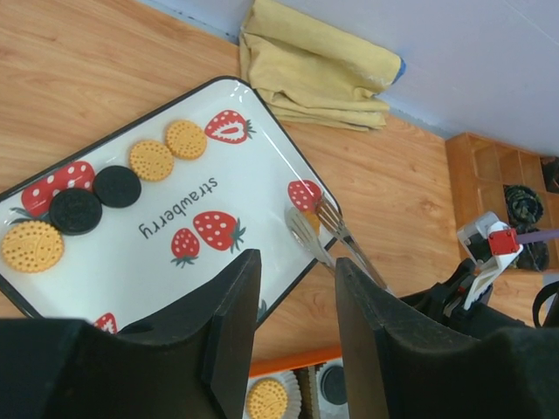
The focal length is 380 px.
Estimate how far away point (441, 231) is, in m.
0.669
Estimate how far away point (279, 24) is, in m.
0.490
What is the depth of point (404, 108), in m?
0.678
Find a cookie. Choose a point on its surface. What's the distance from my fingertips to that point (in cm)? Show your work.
Where the fingertips would meet: pixel (295, 260), depth ≈ 14.9 cm
Cookie: pixel (32, 248), depth ≈ 34.2 cm
Forward = object depth - fingertip depth = 34.2 - 14.9 = 19.3 cm
Right of the fingertips ≈ -24.2 cm
Down from the fingertips ≈ 1.4 cm
Total distance = sqrt(forward^2 + right^2 + down^2) = sqrt(19.3^2 + (-24.2)^2 + 1.4^2) = 31.0 cm
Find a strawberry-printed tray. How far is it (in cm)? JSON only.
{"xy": [204, 214], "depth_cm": 44.5}
